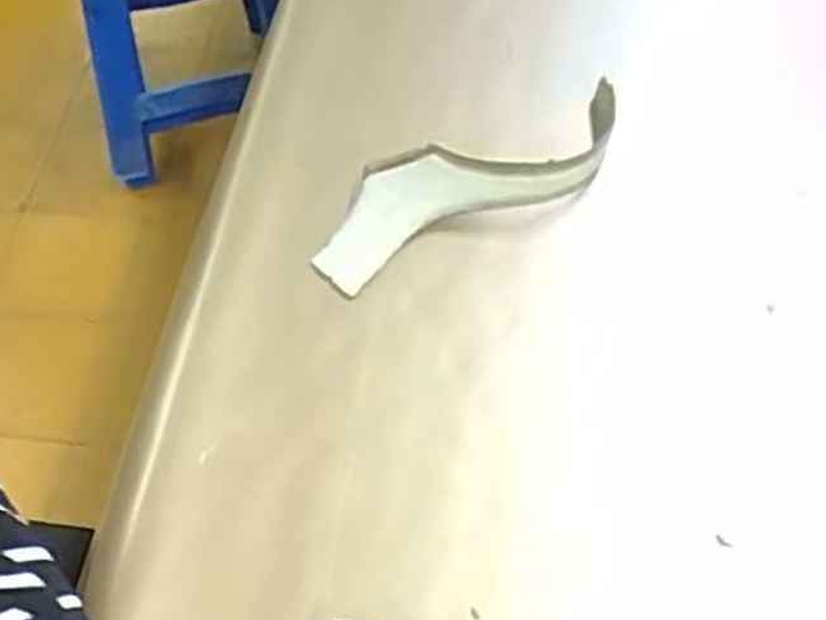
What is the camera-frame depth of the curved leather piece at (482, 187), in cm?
42.8
